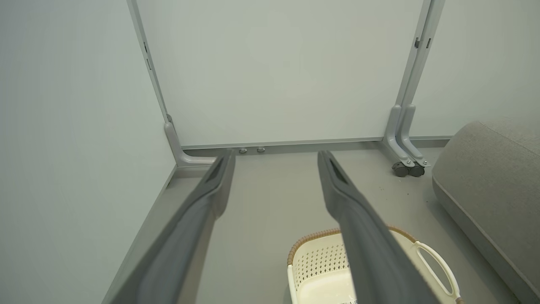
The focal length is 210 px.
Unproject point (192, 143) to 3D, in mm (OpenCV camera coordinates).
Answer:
(-345, -8, 904)

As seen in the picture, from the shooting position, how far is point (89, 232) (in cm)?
39.2

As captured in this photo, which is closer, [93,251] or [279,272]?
[93,251]

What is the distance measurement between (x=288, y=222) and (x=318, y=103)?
47.8cm

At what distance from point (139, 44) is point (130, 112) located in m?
0.212

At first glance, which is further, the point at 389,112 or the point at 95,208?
the point at 389,112

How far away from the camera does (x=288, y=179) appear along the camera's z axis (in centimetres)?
83.6

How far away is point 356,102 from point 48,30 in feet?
2.973

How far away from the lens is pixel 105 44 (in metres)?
0.450

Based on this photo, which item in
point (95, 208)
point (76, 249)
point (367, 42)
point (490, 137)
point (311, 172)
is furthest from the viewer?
point (311, 172)

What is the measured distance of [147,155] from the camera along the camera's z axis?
1.988 ft

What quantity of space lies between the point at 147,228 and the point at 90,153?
0.371 m

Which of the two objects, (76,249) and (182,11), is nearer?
(76,249)

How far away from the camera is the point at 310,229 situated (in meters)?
0.645

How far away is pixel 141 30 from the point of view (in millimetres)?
647

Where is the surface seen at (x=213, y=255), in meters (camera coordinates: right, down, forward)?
(-0.166, 0.318, 0.585)

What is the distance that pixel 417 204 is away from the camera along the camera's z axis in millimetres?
715

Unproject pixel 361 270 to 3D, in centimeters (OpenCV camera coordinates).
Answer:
(2.8, 3.8, 6.2)

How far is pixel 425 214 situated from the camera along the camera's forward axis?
67.9 centimetres

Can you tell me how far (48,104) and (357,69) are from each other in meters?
0.870

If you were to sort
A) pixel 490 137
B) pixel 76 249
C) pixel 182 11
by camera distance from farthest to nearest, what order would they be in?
pixel 182 11
pixel 490 137
pixel 76 249

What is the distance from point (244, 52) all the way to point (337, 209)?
742 mm

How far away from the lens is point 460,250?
569 mm
